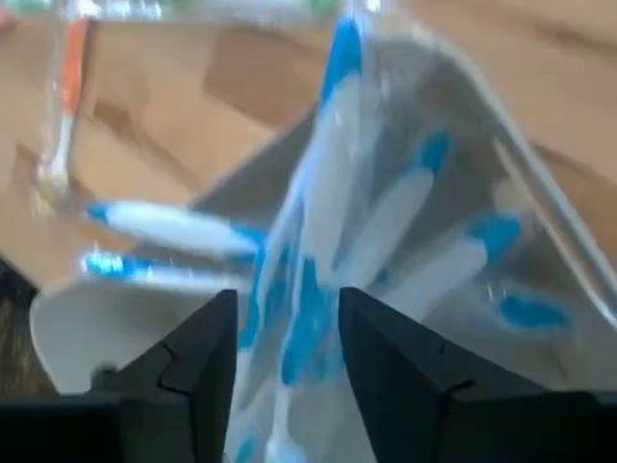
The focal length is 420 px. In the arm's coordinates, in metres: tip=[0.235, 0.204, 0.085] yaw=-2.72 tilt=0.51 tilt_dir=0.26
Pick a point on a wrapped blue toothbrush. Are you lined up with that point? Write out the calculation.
Wrapped blue toothbrush: pixel (314, 245)
Where the gripper would land: (340, 261)
Offset right in the picture ≈ -0.008 m
Offset up in the picture ≈ 0.006 m
Picture right, in the arm's axes = (cos(yaw), sin(yaw)) = (cos(-2.72), sin(-2.72)) = (-0.912, -0.409)
Picture up, in the arm's axes = (-sin(yaw), cos(yaw)) = (0.409, -0.912)
Move = offset right × picture right + offset up × picture up = -0.008 × (-0.912, -0.409) + 0.006 × (0.409, -0.912) = (0.010, -0.002) m
New position = tip + move = (0.235, 0.204) + (0.010, -0.002) = (0.245, 0.202) m
Length of the move = √(0.010² + (-0.002)²) = 0.010 m
Lined up (within 0.02 m)? 0.010 < 0.02, so yes
